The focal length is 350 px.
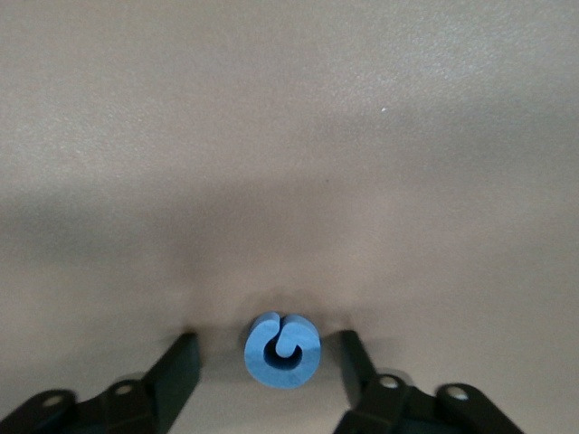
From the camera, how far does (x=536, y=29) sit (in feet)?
0.414

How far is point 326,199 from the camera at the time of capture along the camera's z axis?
0.139m

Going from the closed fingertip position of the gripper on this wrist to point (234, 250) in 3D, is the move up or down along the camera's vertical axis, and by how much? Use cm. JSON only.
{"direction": "up", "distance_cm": 4.6}

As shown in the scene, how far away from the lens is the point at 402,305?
148 mm

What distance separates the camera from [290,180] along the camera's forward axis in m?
0.137

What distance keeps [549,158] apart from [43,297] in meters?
0.214

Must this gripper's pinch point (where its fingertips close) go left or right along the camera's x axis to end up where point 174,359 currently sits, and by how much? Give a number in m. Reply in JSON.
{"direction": "left", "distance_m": 0.033}

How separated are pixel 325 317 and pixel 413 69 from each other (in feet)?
0.344

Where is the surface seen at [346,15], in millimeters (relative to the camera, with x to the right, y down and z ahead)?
(20, -73, 125)

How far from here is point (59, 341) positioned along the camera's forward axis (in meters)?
0.152

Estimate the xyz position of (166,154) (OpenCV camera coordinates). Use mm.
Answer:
(-48, -25, 135)

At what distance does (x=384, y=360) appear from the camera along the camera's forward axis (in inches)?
6.06

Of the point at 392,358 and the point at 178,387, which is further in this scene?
the point at 392,358

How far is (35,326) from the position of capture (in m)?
0.150

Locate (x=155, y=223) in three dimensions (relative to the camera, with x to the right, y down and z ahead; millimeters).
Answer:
(-55, 2, 141)

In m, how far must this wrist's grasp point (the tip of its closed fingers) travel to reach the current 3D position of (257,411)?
0.030

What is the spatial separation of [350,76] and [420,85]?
2.6 cm

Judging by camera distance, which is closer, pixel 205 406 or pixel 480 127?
pixel 480 127

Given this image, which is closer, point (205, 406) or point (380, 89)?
point (380, 89)

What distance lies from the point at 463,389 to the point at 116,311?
13.5 cm

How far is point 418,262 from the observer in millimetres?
144

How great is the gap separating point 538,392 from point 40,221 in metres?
0.228

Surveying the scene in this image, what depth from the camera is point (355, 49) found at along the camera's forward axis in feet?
0.418

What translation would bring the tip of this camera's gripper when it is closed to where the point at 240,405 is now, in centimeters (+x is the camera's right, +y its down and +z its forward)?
(-1.3, 2.6, -0.5)

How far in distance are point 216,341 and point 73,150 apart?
0.318 ft
